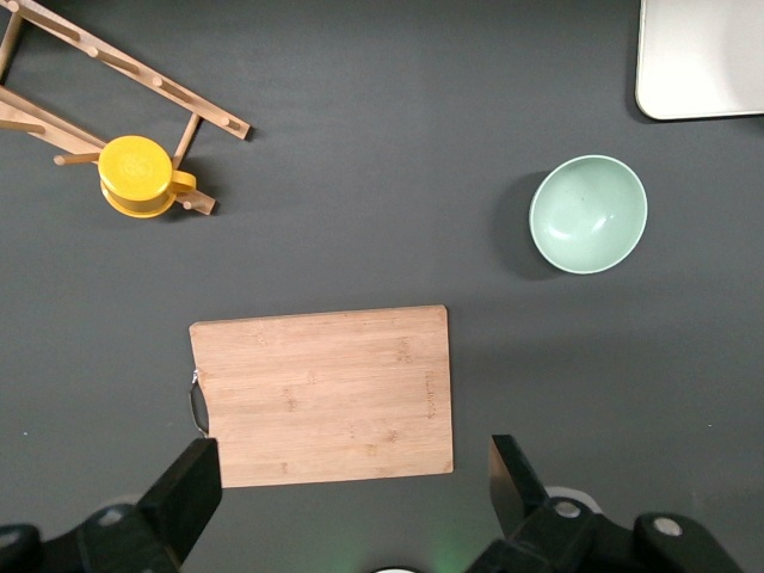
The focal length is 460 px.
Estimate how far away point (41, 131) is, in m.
0.483
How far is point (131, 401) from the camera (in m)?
0.625
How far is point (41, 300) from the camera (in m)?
0.593
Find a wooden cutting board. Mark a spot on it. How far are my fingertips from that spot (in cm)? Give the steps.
Where the fingertips would meet: pixel (356, 466), depth ~ 16.4 cm
Wooden cutting board: pixel (332, 396), depth ~ 61.2 cm
Ahead = object depth - fingertip depth = 61.2 - 16.4 = 44.8 cm
Right of the fingertips ~ -6.0 cm
Down from the fingertips ~ 7.7 cm
Straight-line distance = sqrt(ahead**2 + right**2 + down**2) = sqrt(44.8**2 + (-6.0)**2 + 7.7**2) = 45.9 cm
